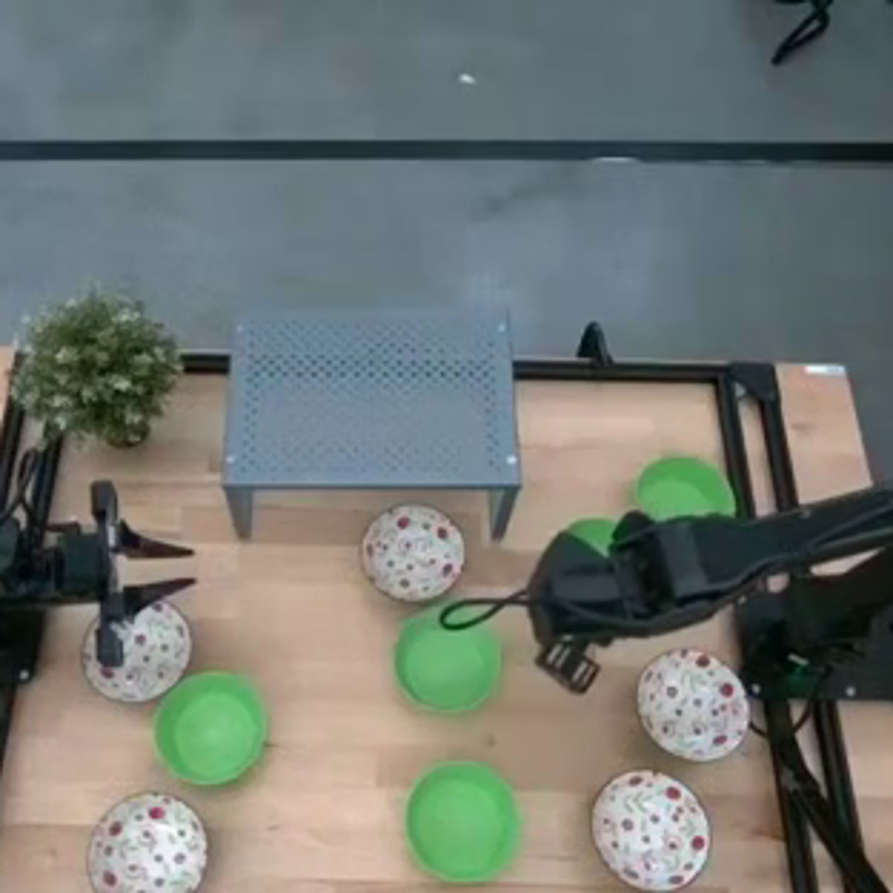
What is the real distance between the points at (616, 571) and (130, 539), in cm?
46.8
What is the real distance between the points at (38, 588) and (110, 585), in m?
0.067
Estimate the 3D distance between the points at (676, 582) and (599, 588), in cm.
6.7
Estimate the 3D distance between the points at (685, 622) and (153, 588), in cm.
50.0
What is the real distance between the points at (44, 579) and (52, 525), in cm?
6.2
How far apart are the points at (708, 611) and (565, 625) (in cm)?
11.3
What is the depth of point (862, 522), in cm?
67.8
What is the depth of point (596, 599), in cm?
75.1
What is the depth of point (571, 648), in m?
0.865
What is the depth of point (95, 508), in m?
0.900
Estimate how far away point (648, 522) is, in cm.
89.5
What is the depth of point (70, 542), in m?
0.835
